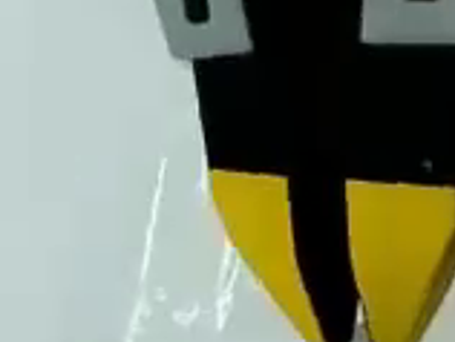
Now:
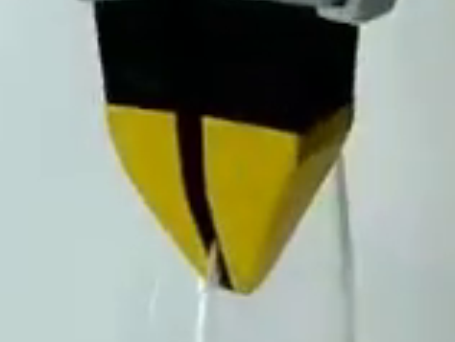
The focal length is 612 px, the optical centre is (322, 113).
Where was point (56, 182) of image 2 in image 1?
[22, 168]
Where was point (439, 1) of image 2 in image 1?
out of view
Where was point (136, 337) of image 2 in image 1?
[104, 330]
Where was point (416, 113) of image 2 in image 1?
hidden
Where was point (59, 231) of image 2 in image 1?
[24, 218]
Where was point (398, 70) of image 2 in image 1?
hidden
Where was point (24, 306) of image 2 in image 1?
out of view
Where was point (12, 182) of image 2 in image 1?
out of view
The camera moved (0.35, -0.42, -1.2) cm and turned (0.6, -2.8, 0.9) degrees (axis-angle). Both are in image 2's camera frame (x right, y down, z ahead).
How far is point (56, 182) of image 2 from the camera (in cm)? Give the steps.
Same point in image 1: (22, 168)
Lens distortion: too large to triangulate
Depth ≈ 41.3 cm
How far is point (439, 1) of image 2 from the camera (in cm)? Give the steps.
Same point in image 1: out of view, so can't triangulate
Depth ≈ 32.2 cm
